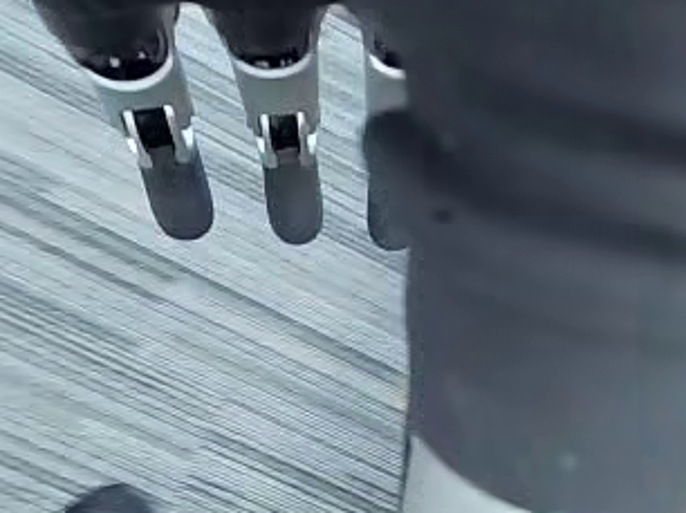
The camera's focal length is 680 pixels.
I need to know if point <281, 7> is closer than 3.9 centimetres to the camera.
A) No
B) Yes
A
Under 9 centimetres from the camera, point <440, 334>?
A) Yes
B) No
A
Which object lies further away from the lens, point <187, 220> or point <189, 357>?
A) point <187, 220>
B) point <189, 357>
B
